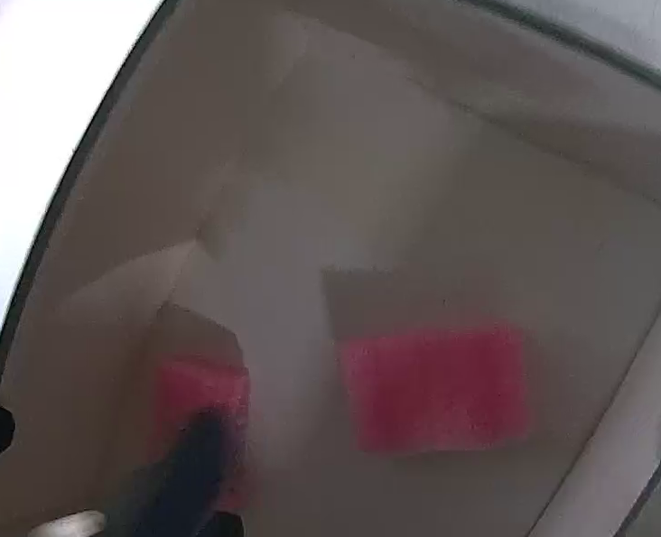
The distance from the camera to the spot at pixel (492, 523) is 20.2 cm.
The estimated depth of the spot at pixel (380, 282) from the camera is 22.7 cm.
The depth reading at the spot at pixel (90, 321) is 22.3 cm.
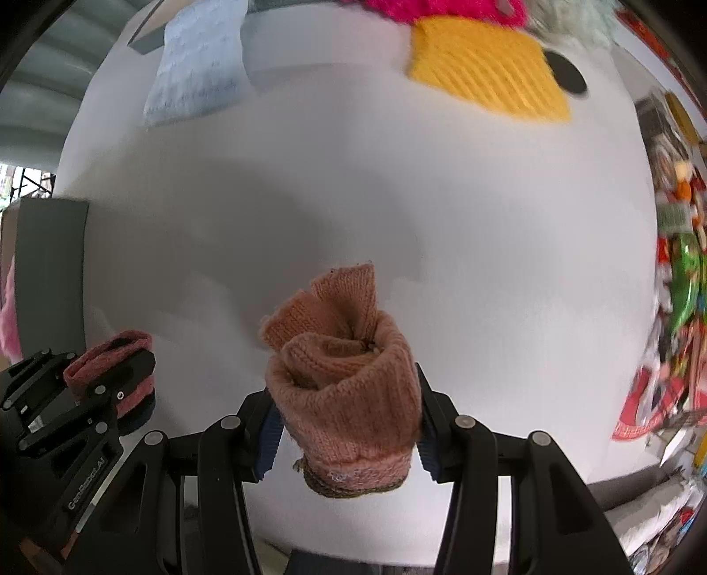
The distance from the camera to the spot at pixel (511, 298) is 14.2 cm.
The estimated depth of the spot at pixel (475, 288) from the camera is 14.4 cm.
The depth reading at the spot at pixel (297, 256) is 15.2 cm.
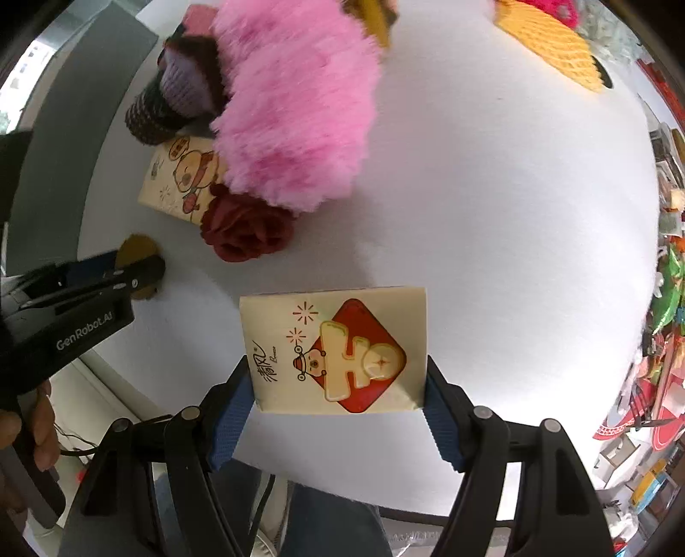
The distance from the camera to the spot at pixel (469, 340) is 14.8 cm.
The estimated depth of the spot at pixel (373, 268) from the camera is 14.8 cm.
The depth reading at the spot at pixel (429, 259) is 14.4 cm.
